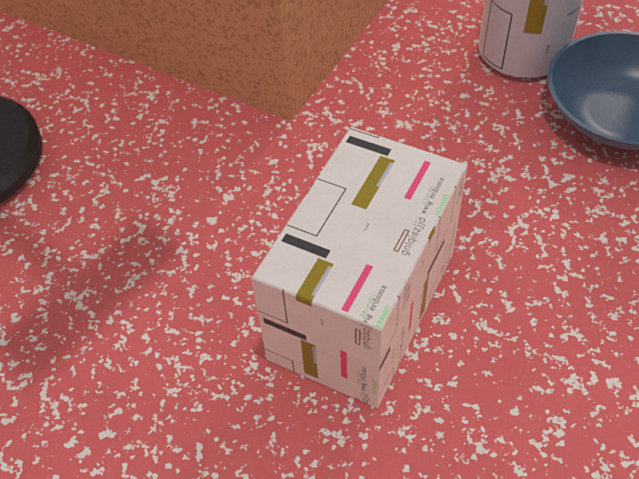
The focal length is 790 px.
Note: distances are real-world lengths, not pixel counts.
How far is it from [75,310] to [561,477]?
0.291 metres

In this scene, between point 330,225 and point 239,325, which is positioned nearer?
point 330,225

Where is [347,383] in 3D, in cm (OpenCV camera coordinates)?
(1.5, 7.7, 42.1)

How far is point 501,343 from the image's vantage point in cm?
45.0

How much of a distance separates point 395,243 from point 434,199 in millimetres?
35

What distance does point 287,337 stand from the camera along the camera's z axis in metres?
0.413

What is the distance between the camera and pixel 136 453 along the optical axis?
1.373 feet

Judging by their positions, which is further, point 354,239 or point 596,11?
point 596,11

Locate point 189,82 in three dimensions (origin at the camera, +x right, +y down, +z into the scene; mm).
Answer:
(-97, -118, 592)

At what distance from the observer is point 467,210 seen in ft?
1.668

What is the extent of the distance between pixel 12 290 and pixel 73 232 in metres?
0.053

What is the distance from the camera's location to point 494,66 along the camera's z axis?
578 mm

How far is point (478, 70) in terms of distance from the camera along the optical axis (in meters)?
0.587

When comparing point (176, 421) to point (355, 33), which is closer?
point (176, 421)

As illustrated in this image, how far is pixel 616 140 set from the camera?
1.645 feet

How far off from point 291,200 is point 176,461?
0.185 meters

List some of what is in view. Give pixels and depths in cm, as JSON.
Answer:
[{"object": "box", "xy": [359, 263], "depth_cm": 38.4}]

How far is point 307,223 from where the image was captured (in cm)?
40.0
